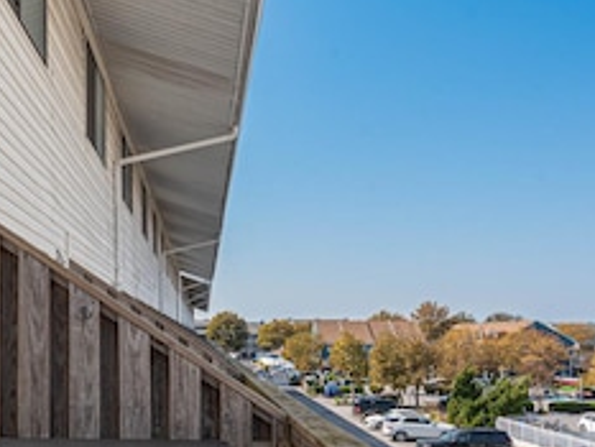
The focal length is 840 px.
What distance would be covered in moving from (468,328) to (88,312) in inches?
1987

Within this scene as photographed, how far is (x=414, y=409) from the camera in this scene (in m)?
40.9

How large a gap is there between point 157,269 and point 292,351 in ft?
126

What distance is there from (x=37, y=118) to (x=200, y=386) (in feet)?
9.44

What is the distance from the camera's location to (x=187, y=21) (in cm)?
698

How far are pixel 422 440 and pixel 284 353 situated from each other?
3029 centimetres

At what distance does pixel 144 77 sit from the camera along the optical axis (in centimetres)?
900

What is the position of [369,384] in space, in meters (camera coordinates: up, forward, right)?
(-9.39, 49.02, 3.99)

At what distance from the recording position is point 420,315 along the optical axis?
54.7 m

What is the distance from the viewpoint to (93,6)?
734 cm

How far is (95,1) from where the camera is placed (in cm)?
720

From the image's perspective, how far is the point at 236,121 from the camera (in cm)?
932

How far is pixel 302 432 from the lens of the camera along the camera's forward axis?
114 inches

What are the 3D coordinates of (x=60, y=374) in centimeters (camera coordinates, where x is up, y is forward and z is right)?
(-67, 358, -106)

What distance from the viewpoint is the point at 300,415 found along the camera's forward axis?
3.29 m

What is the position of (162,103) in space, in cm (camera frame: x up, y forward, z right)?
(138, 986, -160)
